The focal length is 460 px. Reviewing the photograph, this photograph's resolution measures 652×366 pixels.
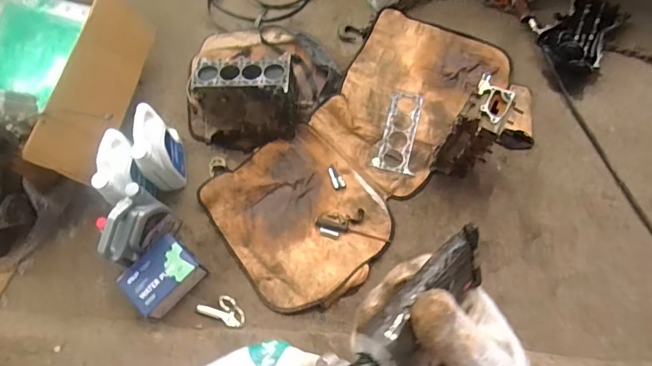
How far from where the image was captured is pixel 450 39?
1771mm

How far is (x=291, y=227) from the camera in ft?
5.03

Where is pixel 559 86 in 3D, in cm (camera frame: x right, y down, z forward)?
(85.5, -35.4, 169.4)

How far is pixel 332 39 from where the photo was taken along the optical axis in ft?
5.85

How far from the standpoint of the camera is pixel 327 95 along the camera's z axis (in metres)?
1.69

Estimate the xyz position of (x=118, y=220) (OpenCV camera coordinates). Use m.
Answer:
(-0.590, 0.108, 1.312)

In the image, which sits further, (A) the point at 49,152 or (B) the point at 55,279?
(B) the point at 55,279

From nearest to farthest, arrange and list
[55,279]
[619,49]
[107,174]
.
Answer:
[107,174] → [55,279] → [619,49]

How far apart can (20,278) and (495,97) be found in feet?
5.26

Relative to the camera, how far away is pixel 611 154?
5.383 feet

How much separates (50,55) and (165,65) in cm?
38.5

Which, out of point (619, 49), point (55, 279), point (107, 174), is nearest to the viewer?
point (107, 174)

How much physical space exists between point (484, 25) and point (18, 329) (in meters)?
1.94

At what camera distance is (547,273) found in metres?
1.44

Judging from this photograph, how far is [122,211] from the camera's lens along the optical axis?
1.32m

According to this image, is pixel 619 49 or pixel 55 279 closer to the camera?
pixel 55 279

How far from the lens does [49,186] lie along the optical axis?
1537 mm

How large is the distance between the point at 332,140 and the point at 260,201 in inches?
12.98

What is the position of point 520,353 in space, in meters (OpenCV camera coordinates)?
(0.116, 0.101, 0.274)

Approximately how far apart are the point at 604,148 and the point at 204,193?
4.549 feet

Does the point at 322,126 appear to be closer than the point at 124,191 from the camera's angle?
No

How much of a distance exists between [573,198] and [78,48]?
1.67 metres

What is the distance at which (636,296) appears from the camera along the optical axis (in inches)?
55.47
